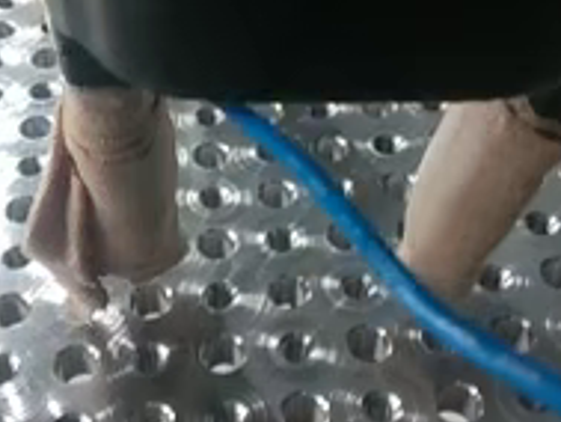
Q: Find the depth of pixel (x=209, y=346).
A: Approximately 177 millimetres.
Q: How far away from the viewer does pixel (x=164, y=307) sit?
A: Approximately 184 millimetres.
Q: depth of pixel (x=206, y=372)
A: Approximately 172 millimetres.
Q: From the camera's point of view, is pixel (x=342, y=230) more than 300 millimetres away? (Y/N)
A: N.
